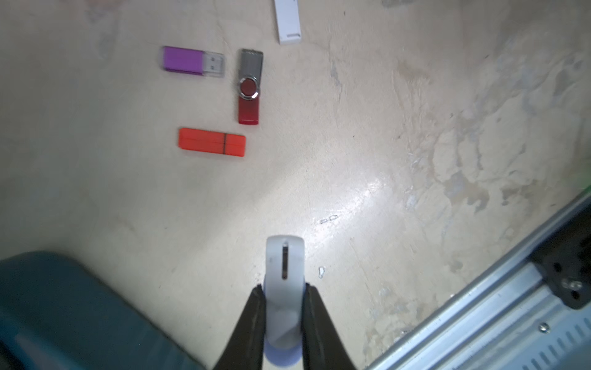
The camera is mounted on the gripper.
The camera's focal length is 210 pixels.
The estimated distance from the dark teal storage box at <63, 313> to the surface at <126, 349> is 4.9 centimetres.
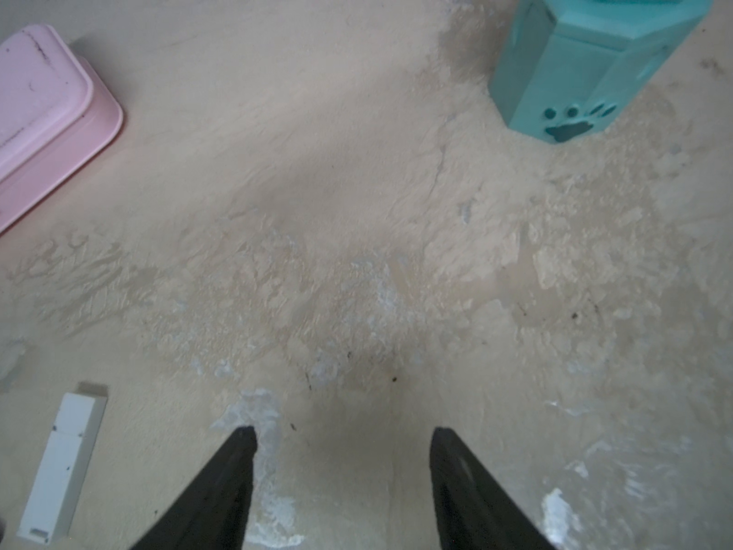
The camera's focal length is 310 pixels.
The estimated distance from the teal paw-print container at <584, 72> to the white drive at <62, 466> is 27.2 centimetres.
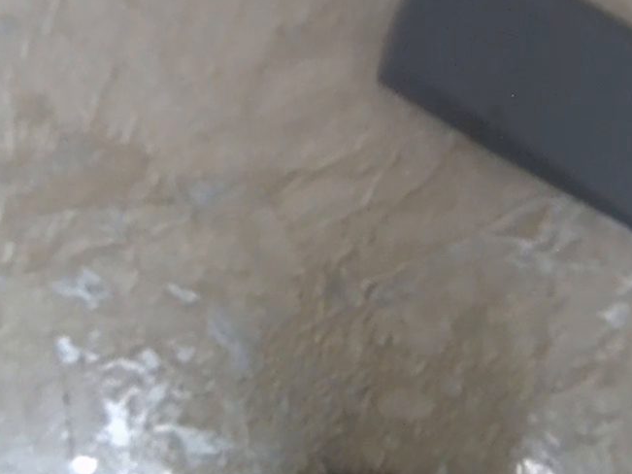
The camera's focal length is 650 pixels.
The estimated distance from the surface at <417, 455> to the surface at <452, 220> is 3.2 centimetres.
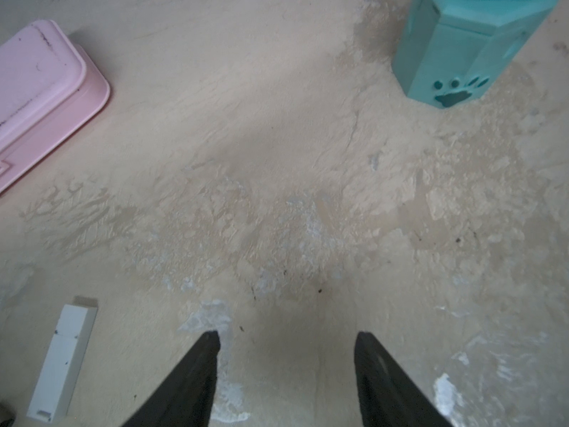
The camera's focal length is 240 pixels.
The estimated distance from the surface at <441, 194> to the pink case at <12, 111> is 29.4 centimetres.
